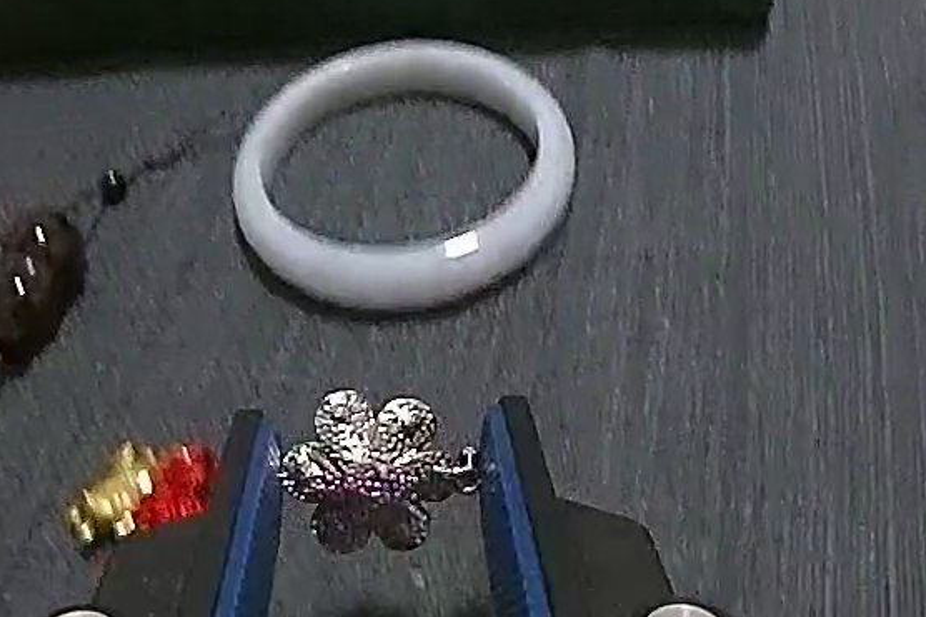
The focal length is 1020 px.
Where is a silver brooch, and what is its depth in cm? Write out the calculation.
Location: (372, 472)
Opposite edges: (315, 532), (430, 410)
Apparent span = sqrt((430 - 315)^2 + (532 - 410)^2) = 168 px
Real span: about 2.1 cm
Distance = focal length * real span / apparent span = 1020 * 2.1 / 168 = 12.8 cm
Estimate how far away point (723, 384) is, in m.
0.16
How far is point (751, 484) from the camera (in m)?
0.15
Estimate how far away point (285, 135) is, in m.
0.21
